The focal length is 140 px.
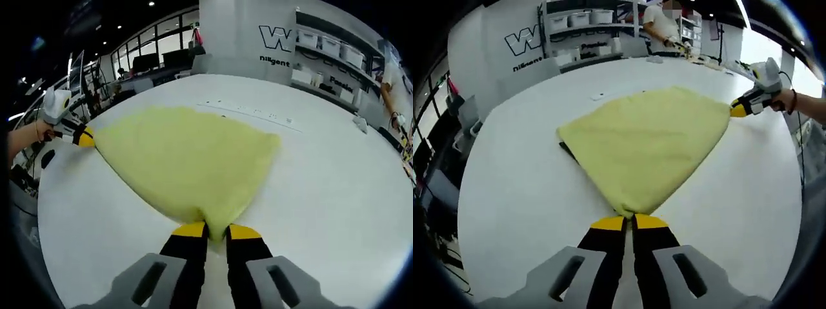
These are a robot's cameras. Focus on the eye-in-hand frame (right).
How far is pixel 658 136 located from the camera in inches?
7.98

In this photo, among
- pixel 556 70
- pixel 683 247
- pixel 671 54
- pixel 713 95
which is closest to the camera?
pixel 683 247

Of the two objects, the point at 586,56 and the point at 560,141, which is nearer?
the point at 560,141

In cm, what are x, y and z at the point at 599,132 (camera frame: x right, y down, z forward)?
(-3.7, -3.6, 21.6)

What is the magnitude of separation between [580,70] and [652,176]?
814 millimetres

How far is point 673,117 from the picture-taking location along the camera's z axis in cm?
24.1

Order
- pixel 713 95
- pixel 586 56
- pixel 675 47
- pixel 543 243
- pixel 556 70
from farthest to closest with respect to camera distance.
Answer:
pixel 586 56 → pixel 675 47 → pixel 556 70 → pixel 713 95 → pixel 543 243

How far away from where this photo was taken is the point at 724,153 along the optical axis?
0.179 metres

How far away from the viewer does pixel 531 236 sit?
0.112 meters

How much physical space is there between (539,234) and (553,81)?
71.1 cm

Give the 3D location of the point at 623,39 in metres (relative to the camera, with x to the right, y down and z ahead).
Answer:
(0.014, -1.795, 1.576)

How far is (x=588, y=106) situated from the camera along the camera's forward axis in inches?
12.22

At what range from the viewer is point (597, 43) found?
1970mm

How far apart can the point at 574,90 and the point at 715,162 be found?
0.452 meters

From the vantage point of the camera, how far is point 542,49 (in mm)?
1468

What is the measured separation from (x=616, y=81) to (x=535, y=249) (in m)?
0.492

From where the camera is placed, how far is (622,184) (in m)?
0.144

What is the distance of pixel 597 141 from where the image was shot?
0.199 m

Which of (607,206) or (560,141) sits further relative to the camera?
(560,141)

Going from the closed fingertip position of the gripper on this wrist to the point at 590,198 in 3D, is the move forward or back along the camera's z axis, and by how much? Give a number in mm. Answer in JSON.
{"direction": "forward", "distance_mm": 25}

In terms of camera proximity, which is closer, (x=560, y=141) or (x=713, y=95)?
(x=560, y=141)

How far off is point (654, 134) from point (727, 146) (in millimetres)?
138

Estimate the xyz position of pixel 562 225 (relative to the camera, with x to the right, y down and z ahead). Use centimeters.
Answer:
(-6.7, 7.9, 12.6)

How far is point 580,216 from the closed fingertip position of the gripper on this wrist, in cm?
4.8

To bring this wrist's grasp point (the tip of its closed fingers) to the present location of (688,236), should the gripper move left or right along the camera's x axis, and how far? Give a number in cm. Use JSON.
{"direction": "right", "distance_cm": 6.9}

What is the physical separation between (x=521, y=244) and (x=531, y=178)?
101mm

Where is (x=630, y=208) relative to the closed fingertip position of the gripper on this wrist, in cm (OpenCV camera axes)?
(1.0, 0.1, 0.0)
